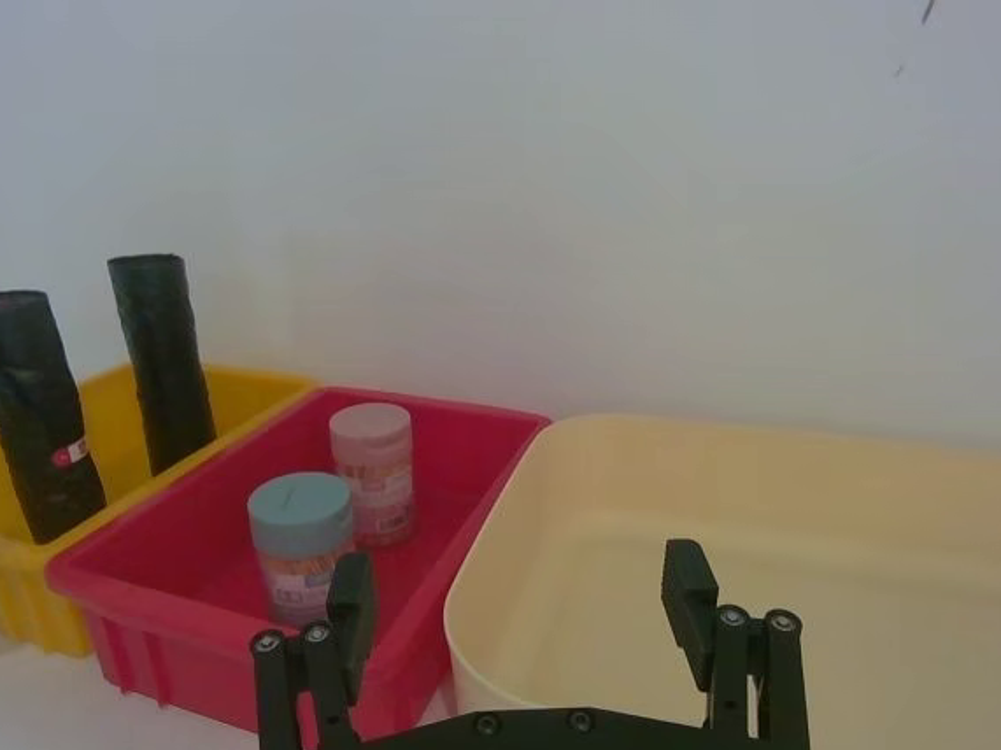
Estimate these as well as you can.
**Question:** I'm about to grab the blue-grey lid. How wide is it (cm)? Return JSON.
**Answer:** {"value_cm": 4.7}

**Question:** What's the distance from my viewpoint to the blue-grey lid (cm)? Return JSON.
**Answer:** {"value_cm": 32.3}

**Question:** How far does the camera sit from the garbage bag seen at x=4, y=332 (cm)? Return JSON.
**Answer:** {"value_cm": 33.7}

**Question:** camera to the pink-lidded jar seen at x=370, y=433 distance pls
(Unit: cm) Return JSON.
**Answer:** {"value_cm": 40.1}

